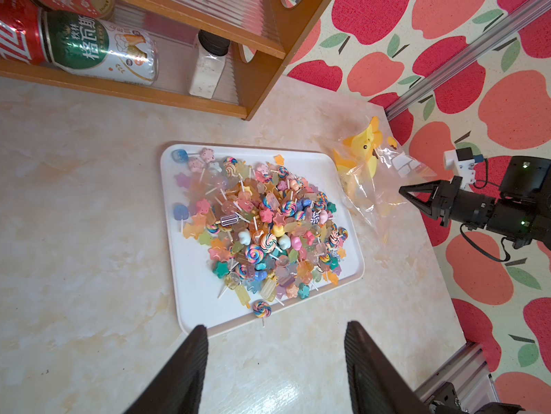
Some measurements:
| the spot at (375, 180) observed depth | 55.0 centimetres |
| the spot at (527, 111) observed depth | 57.4 centimetres |
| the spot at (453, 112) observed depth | 70.1 centimetres |
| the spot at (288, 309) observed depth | 39.1 centimetres |
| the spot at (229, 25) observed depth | 28.6 centimetres |
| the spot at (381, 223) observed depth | 59.1 centimetres |
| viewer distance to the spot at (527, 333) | 58.8 centimetres |
